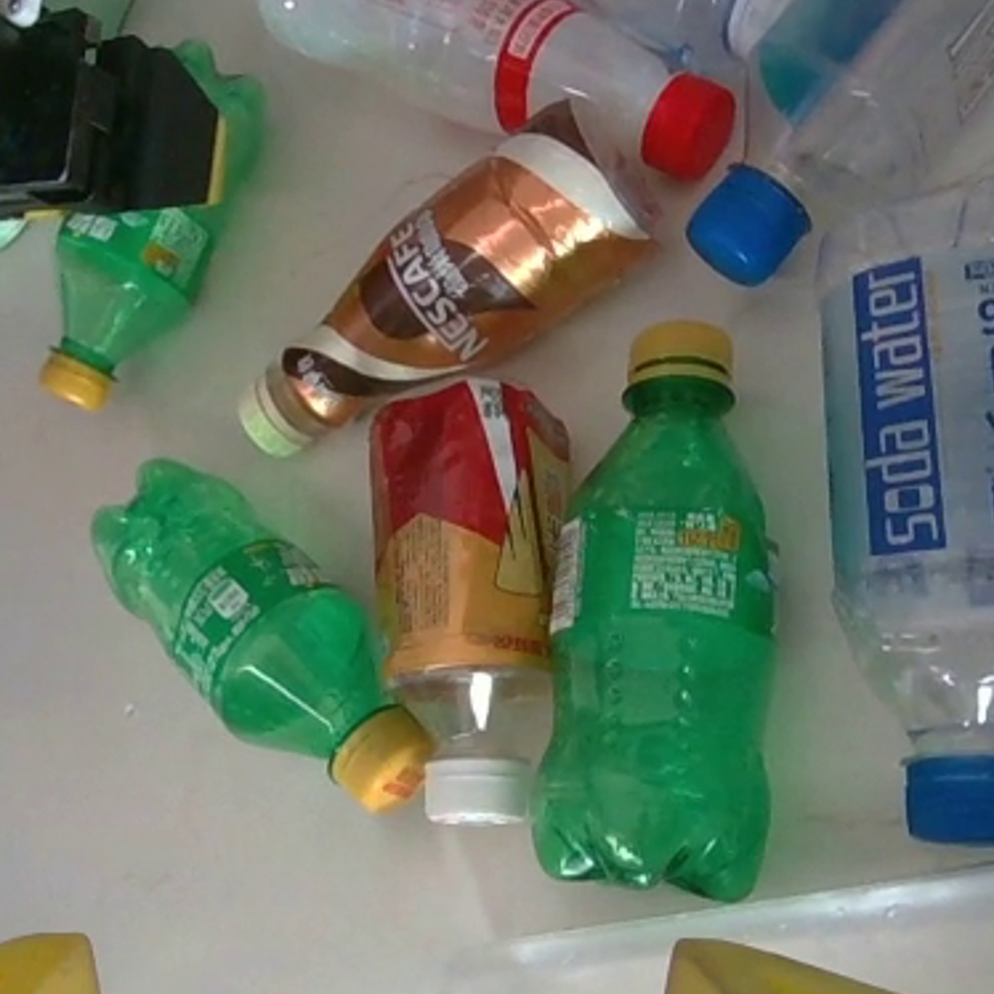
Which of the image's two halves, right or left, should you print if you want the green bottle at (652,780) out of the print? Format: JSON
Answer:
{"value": "left"}
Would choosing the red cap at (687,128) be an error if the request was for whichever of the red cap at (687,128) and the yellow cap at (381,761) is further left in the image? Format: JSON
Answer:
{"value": "yes"}
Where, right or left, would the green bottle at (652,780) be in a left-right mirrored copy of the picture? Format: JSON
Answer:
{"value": "left"}
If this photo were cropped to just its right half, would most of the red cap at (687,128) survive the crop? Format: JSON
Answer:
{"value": "yes"}
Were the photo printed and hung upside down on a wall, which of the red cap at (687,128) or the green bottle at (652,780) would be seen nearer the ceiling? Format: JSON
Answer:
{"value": "the green bottle"}
